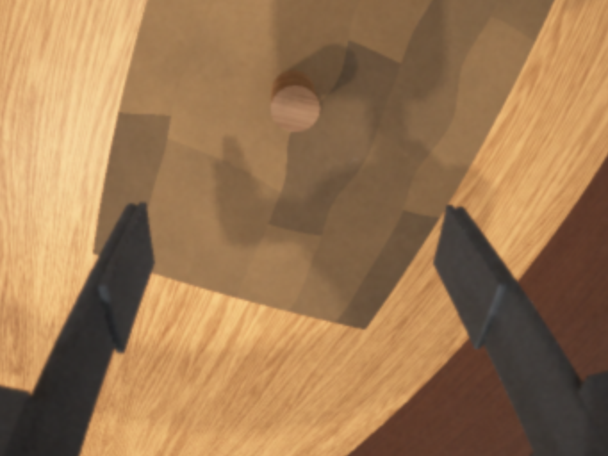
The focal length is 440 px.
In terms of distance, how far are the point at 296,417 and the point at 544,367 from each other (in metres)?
0.403

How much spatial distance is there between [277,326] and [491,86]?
24.3 centimetres

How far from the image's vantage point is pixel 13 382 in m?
0.408

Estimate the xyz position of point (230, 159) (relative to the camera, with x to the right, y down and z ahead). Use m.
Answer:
(-0.045, -0.042, 0.271)

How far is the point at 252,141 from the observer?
0.869 ft

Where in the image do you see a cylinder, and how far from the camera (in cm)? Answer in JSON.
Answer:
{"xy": [293, 102], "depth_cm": 21.9}

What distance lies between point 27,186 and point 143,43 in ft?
0.458

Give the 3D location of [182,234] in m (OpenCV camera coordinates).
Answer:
(-0.084, 0.005, 0.300)

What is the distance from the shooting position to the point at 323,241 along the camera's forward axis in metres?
0.310

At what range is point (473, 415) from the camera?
2.134 metres

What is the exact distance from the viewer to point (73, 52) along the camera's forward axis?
0.225m

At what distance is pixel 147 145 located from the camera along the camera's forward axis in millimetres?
261

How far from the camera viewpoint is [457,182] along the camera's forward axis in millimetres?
290

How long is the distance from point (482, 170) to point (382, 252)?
0.092 m

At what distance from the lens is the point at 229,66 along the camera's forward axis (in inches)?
9.35
